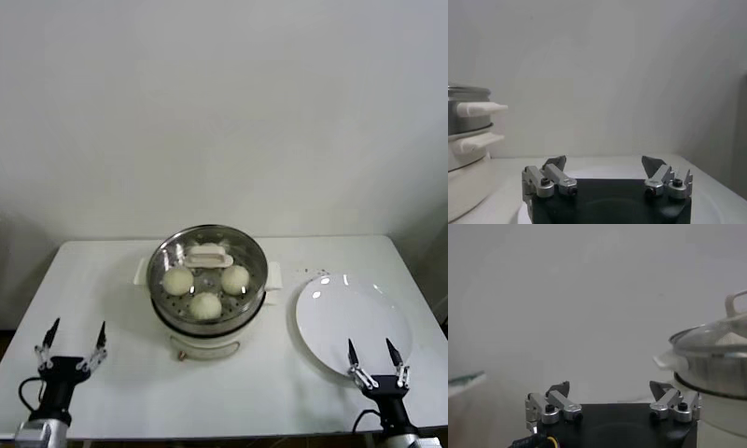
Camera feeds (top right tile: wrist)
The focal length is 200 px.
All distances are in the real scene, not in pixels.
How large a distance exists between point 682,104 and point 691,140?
0.131m

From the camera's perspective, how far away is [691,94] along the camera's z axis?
0.681m

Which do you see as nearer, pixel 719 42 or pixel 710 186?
pixel 710 186

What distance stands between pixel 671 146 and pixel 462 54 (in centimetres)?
76.1

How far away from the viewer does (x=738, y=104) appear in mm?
692

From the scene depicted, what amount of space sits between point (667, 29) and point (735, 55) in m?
0.245

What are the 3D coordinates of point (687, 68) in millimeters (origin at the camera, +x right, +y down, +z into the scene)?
(298, -146, 672)

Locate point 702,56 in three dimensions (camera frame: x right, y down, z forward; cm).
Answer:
(34.6, -18.4, 67.0)

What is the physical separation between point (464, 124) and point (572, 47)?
429 mm

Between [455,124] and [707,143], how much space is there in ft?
2.373

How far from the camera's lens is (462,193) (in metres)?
0.320

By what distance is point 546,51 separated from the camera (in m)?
0.658

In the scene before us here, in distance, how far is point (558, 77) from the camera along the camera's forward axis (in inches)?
26.17

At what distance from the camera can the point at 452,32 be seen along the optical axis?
2.127 ft

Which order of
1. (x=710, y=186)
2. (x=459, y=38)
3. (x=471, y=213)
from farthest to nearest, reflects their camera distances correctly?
(x=459, y=38), (x=710, y=186), (x=471, y=213)

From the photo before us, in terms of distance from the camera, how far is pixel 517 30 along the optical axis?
2.137ft

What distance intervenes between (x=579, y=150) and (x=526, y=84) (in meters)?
0.280

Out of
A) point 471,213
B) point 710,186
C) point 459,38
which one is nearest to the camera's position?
point 471,213

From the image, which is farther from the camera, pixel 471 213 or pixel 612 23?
pixel 612 23

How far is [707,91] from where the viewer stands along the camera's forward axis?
0.682 metres

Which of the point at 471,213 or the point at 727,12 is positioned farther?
the point at 727,12

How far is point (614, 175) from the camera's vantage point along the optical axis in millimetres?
508

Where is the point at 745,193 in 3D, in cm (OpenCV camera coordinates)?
(53.4, 29.2, 72.3)
